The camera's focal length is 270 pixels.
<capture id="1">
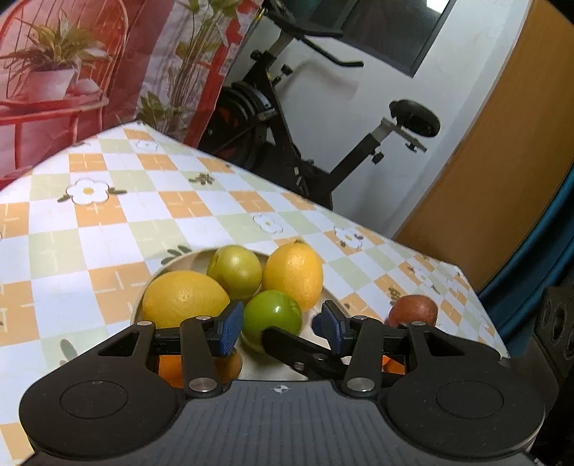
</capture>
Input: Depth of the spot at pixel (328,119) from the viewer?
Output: about 122.5 cm
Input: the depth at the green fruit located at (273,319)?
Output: about 16.6 cm
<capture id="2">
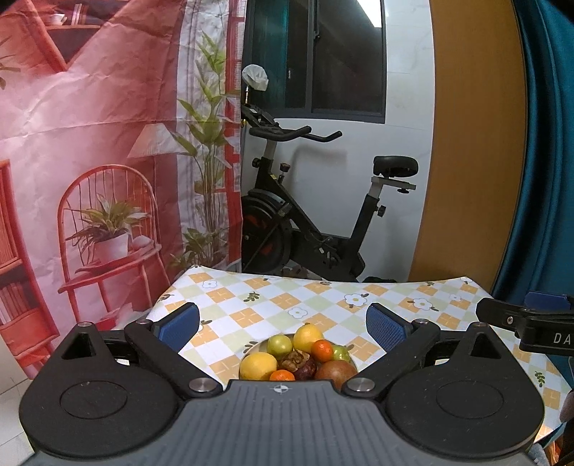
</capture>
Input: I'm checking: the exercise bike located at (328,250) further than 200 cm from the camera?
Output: nope
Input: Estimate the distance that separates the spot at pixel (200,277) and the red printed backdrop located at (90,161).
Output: about 52.1 cm
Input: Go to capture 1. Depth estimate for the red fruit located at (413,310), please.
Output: about 27.3 cm
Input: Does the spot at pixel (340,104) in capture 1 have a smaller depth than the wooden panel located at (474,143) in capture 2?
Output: nope
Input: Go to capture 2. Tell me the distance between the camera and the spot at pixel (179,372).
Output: about 6.4 cm
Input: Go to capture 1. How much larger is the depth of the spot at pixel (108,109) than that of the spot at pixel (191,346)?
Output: about 54.1 cm
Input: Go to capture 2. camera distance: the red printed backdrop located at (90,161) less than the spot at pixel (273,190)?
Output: yep
